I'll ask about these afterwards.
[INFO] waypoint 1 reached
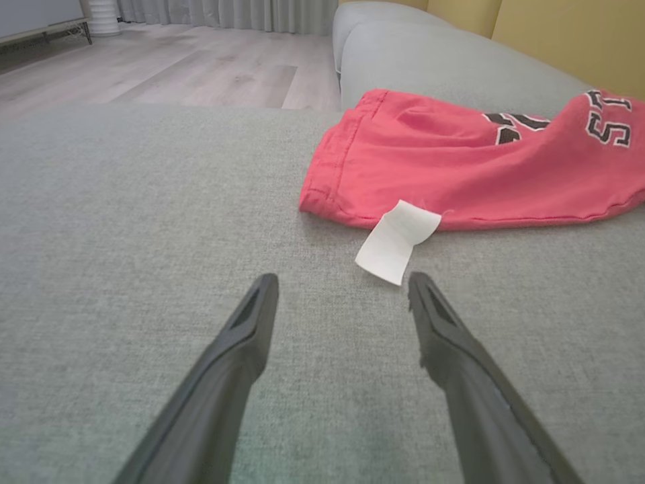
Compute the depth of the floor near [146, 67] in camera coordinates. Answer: About 189.4cm from the camera.
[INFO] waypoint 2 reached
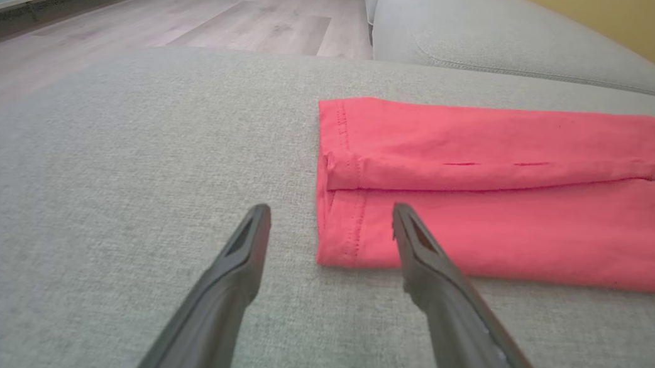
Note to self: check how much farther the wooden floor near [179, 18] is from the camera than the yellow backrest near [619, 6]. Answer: The gap is 105.8cm.
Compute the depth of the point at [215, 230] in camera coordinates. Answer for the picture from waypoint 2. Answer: The point at [215, 230] sits about 15.4cm away.
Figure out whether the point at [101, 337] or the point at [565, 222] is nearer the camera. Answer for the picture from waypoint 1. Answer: The point at [101, 337], by the look of it.
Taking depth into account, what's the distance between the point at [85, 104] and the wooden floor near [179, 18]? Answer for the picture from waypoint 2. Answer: Estimated: 196.4cm.
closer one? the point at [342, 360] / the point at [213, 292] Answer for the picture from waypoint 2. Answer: The point at [213, 292].
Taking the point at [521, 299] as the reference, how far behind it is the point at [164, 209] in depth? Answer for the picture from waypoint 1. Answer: It's 4.7cm farther away.
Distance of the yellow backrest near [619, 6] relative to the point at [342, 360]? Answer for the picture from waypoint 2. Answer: Best guess: 116.0cm.
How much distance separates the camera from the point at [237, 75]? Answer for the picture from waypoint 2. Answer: Estimated at 30.6cm.
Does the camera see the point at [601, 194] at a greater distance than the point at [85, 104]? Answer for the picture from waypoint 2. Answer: No
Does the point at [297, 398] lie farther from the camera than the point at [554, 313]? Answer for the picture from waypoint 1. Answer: No
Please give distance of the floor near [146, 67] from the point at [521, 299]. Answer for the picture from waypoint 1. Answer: Somewhere around 227.5cm.
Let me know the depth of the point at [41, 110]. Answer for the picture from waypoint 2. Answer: Estimated at 24.9cm.
